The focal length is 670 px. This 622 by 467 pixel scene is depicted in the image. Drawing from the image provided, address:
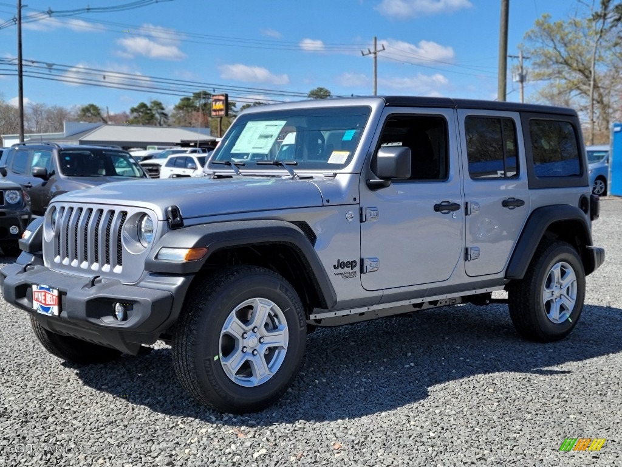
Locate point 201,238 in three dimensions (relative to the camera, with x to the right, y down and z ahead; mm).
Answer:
(-580, 24, 3576)

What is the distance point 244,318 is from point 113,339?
76cm

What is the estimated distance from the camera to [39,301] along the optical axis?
397 centimetres

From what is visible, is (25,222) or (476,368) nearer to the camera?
(476,368)

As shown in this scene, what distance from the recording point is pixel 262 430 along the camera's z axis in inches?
145

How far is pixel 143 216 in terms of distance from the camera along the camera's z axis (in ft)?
12.5

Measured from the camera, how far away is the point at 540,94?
165 feet

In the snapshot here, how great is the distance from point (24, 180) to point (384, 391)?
9.87 meters

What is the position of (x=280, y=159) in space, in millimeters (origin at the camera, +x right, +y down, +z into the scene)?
(-218, -535, 4867)

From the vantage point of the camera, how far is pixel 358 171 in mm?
4418

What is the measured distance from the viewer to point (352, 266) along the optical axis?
439 cm

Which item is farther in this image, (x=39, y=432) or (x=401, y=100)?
(x=401, y=100)

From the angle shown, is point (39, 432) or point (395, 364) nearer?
point (39, 432)

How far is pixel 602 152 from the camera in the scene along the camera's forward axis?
942 inches

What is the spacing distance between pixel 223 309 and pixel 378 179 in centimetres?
142

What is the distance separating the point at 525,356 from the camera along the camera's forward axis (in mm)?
5281

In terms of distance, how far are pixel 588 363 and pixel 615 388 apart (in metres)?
0.58

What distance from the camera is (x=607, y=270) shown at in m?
9.47

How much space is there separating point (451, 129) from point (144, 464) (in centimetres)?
322

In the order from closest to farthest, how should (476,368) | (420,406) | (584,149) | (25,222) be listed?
1. (420,406)
2. (476,368)
3. (584,149)
4. (25,222)

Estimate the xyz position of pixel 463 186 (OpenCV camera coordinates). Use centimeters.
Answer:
(115, -35, 506)

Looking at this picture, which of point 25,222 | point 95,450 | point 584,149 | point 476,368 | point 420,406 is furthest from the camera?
point 25,222

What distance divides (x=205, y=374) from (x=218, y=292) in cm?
45
